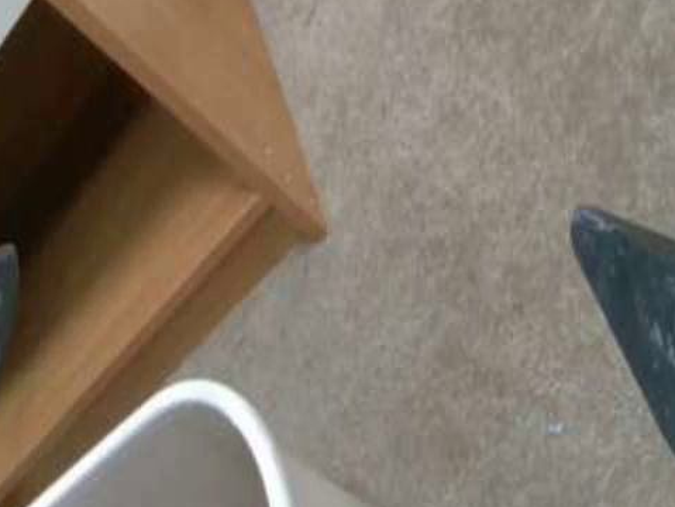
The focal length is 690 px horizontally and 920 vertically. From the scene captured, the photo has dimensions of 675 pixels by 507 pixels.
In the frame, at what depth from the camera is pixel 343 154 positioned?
606mm

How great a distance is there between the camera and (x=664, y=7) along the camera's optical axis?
47.6cm

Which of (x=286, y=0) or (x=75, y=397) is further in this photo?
(x=286, y=0)

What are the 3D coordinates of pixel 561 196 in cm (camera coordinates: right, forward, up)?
(14.5, 47.9, 3.0)

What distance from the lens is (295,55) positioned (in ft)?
2.249

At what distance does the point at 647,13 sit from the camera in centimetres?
48.2

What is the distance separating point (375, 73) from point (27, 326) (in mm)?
404

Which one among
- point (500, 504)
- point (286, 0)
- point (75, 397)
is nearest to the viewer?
point (500, 504)

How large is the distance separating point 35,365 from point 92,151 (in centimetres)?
18.3

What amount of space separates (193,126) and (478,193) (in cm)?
20.8

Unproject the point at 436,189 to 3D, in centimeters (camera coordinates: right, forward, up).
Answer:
(7.2, 53.8, 3.8)

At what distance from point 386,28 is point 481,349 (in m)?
0.251

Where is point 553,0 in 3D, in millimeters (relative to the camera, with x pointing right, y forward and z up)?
(158, 530, 142)

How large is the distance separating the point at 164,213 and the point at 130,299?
0.065 meters

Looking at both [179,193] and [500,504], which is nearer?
[500,504]

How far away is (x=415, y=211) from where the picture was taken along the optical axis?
543 millimetres

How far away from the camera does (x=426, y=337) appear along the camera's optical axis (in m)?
0.505

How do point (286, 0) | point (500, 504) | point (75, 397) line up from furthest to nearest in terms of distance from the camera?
point (286, 0)
point (75, 397)
point (500, 504)

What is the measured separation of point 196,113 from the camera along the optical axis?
470 mm

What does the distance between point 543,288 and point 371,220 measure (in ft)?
0.488

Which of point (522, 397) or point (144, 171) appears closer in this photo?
point (522, 397)

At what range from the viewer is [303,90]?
2.169 ft

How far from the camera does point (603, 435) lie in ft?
1.368
